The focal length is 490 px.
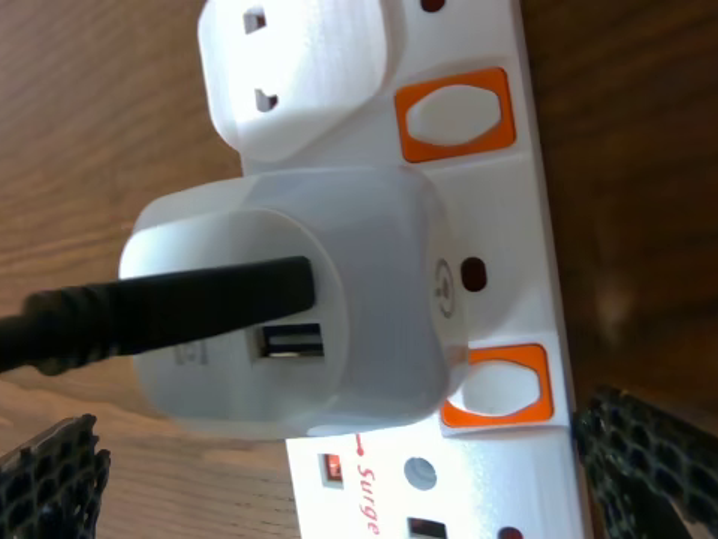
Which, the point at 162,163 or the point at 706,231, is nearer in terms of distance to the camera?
the point at 706,231

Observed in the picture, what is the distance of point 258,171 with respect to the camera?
11.3 cm

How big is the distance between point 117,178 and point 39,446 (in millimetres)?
123

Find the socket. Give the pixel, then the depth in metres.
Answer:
[519, 255], 0.095 metres

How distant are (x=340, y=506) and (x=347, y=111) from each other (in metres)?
0.09

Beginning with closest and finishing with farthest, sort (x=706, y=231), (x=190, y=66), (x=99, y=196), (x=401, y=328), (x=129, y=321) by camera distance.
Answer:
(x=129, y=321) < (x=401, y=328) < (x=706, y=231) < (x=190, y=66) < (x=99, y=196)

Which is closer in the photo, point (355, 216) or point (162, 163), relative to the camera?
point (355, 216)

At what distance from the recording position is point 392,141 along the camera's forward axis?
0.323ft

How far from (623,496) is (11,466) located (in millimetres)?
93

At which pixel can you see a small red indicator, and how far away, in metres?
(328, 467), 0.115 metres

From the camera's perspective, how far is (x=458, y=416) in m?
0.10

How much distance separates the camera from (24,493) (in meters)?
0.07

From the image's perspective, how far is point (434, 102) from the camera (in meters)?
0.10

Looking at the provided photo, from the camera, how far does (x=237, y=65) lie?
0.11 metres

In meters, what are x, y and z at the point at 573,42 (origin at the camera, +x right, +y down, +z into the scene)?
(0.045, -0.048, 0.105)

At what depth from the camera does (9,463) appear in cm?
7.1

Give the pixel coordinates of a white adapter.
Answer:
[298, 321]

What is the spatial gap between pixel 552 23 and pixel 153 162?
13.0cm

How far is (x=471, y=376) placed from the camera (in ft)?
0.32

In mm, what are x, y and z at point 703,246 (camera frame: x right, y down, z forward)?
(67, -5, 99)
